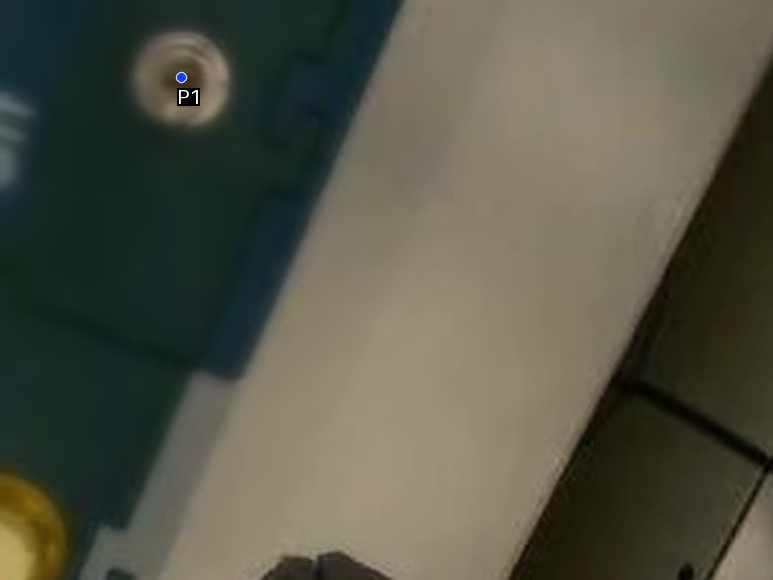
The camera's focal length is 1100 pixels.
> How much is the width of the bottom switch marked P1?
about 2 cm
